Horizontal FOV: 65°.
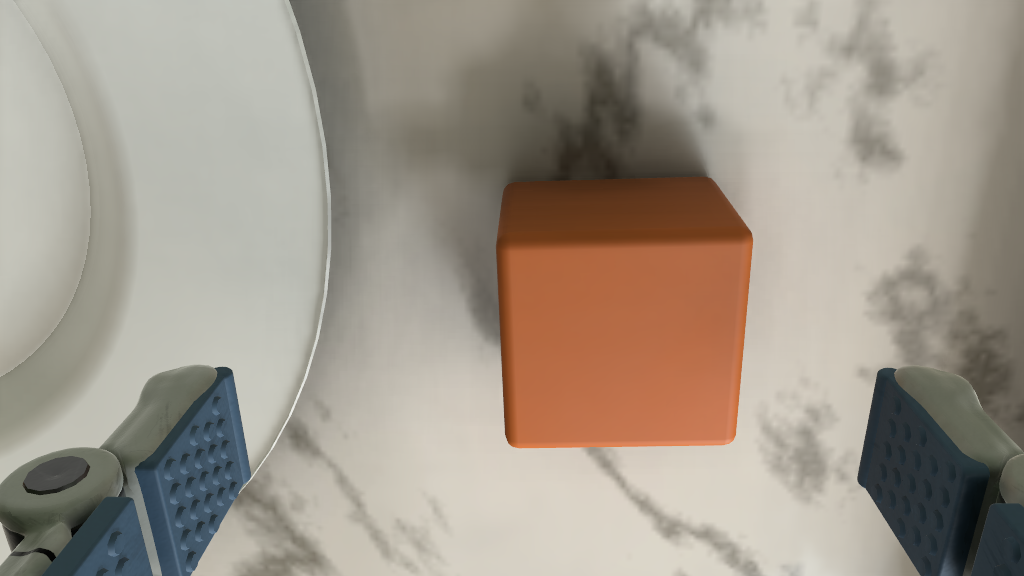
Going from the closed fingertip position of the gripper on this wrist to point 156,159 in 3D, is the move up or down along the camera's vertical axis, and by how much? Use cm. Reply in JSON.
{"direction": "up", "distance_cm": 5.0}

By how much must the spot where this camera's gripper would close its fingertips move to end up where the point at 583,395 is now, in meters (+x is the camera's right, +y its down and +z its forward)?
(0.008, 0.000, 0.029)

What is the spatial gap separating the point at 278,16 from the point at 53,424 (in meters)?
0.120

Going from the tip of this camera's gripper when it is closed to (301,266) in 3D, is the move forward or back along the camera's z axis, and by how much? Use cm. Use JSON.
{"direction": "forward", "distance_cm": 3.9}

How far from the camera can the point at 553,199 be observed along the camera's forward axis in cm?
17.4

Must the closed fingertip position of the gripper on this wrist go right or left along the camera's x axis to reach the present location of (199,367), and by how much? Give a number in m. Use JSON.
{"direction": "left", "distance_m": 0.058}

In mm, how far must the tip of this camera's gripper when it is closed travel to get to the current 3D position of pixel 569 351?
27

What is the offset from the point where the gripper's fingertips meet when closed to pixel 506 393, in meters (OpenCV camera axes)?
(-0.008, -0.001, 0.031)

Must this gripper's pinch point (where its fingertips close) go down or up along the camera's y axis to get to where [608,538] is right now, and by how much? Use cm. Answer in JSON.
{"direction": "down", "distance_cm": 5.0}

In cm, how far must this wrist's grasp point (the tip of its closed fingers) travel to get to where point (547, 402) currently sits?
3.0

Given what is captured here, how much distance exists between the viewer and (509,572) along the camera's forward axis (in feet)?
0.784

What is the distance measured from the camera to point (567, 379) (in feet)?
0.543

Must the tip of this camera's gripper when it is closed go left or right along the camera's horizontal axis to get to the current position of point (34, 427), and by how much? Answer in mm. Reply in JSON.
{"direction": "left", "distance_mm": 127}

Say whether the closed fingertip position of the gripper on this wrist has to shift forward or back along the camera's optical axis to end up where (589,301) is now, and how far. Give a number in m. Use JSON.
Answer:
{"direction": "forward", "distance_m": 0.020}

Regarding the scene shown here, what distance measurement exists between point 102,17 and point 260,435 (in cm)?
9.9

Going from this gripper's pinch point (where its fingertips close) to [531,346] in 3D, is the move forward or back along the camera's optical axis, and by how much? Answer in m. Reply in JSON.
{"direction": "forward", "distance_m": 0.025}

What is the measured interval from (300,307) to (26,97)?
78mm

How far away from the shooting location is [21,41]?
17.5 centimetres

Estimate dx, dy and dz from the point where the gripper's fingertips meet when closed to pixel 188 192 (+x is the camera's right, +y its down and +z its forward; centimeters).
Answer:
(-7.7, -4.3, 3.6)

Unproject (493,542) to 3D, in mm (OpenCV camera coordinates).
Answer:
(-5, 75, 234)
